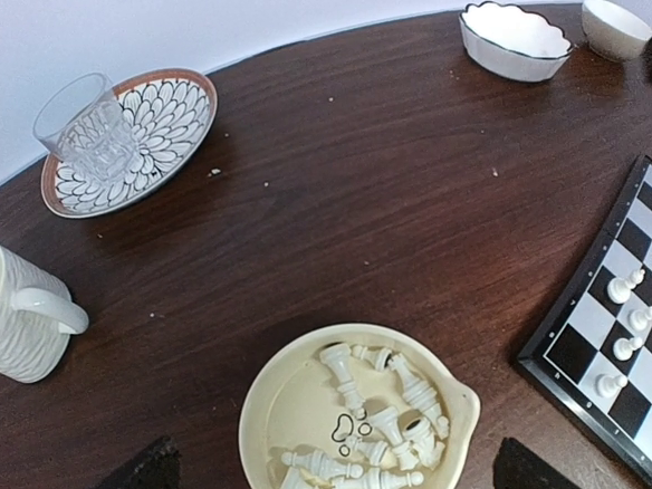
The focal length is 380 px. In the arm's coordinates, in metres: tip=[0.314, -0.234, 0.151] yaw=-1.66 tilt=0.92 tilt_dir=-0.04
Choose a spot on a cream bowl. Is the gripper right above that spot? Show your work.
Cream bowl: pixel (293, 409)
Where the gripper would land: (351, 459)
Gap right in the image: about -0.036 m
Gap up in the image: about 0.032 m
Image right, in the arm's axes = (cos(yaw), sin(yaw)) = (cos(-1.66), sin(-1.66)) = (-0.089, -0.996)
Image up, in the arm's axes = (-sin(yaw), cos(yaw)) = (0.996, -0.089)
Move = gap right * image right + gap up * image up = -0.036 * (-0.089, -0.996) + 0.032 * (0.996, -0.089) = (0.035, 0.033) m
New position = tip + move = (0.314, -0.234) + (0.035, 0.033) = (0.349, -0.201) m
Distance to move = sqrt(0.035^2 + 0.033^2) = 0.048 m
Lined up (within 0.02 m)? 0.048 >= 0.02, so no
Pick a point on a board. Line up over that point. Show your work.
Board: pixel (567, 353)
Where the gripper would land: (351, 459)
Gap right in the image: about 0.147 m
Gap up in the image: about 0.056 m
Image right, in the arm's axes = (cos(yaw), sin(yaw)) = (cos(-1.66), sin(-1.66)) = (-0.089, -0.996)
Image up, in the arm's axes = (-sin(yaw), cos(yaw)) = (0.996, -0.089)
Move = gap right * image right + gap up * image up = 0.147 * (-0.089, -0.996) + 0.056 * (0.996, -0.089) = (0.043, -0.151) m
New position = tip + move = (0.314, -0.234) + (0.043, -0.151) = (0.357, -0.385) m
Distance to move = sqrt(0.043^2 + (-0.151)^2) = 0.157 m
Lined up already (within 0.02 m)? 0.157 >= 0.02, so no
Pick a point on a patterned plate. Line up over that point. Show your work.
Patterned plate: pixel (169, 103)
Where the gripper would land: (351, 459)
Gap right in the image: about -0.197 m
Gap up in the image: about 0.338 m
Image right, in the arm's axes = (cos(yaw), sin(yaw)) = (cos(-1.66), sin(-1.66)) = (-0.089, -0.996)
Image up, in the arm's axes = (-sin(yaw), cos(yaw)) = (0.996, -0.089)
Move = gap right * image right + gap up * image up = -0.197 * (-0.089, -0.996) + 0.338 * (0.996, -0.089) = (0.354, 0.166) m
New position = tip + move = (0.314, -0.234) + (0.354, 0.166) = (0.668, -0.068) m
Distance to move = sqrt(0.354^2 + 0.166^2) = 0.391 m
Lined up already (within 0.02 m)? 0.391 >= 0.02, so no
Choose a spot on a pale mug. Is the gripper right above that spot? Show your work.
Pale mug: pixel (22, 314)
Where the gripper would land: (351, 459)
Gap right in the image: about -0.237 m
Gap up in the image: about 0.072 m
Image right, in the arm's axes = (cos(yaw), sin(yaw)) = (cos(-1.66), sin(-1.66)) = (-0.089, -0.996)
Image up, in the arm's axes = (-sin(yaw), cos(yaw)) = (0.996, -0.089)
Move = gap right * image right + gap up * image up = -0.237 * (-0.089, -0.996) + 0.072 * (0.996, -0.089) = (0.093, 0.230) m
New position = tip + move = (0.314, -0.234) + (0.093, 0.230) = (0.407, -0.004) m
Distance to move = sqrt(0.093^2 + 0.230^2) = 0.248 m
Lined up (within 0.02 m)? 0.248 >= 0.02, so no
